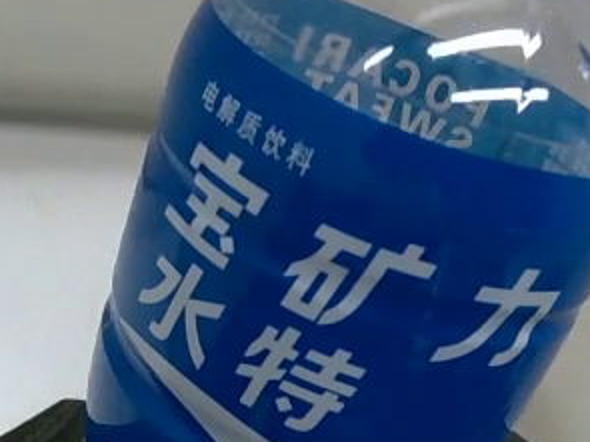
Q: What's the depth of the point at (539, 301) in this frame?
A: around 88mm
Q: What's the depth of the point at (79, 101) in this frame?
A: around 689mm
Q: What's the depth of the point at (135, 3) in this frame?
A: around 604mm
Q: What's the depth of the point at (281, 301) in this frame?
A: around 86mm
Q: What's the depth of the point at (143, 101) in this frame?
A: around 719mm
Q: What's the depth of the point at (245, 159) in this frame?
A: around 85mm
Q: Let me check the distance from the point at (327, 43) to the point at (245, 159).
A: around 15mm
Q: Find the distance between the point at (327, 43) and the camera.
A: around 85mm
